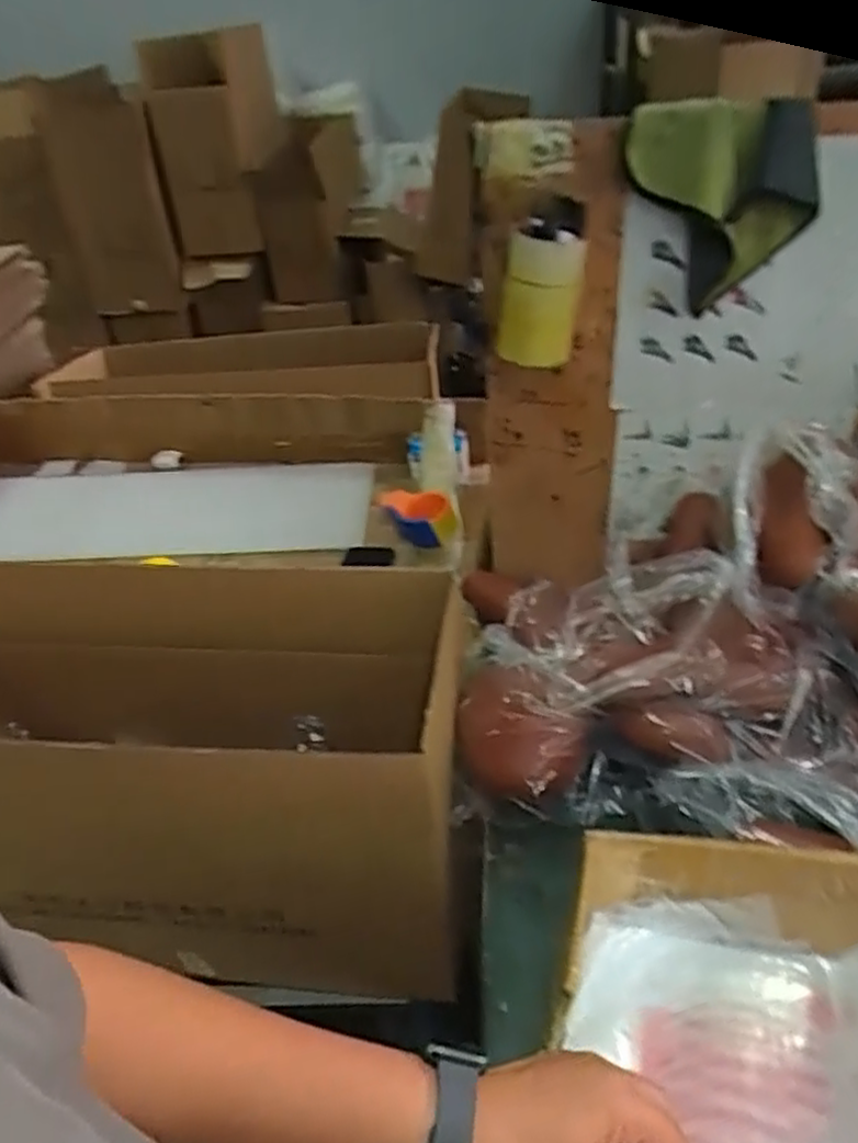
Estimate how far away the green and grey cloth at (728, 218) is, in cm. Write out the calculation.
Edge pixels: (696, 98), (696, 317)
Physical size ≈ 23.1 cm
Size in the image = 317 - 98 = 219 px
Focal length ≈ 780 px
Distance = focal length × physical size / size in the image = 780 × 23.1 / 219 = 82.3 cm
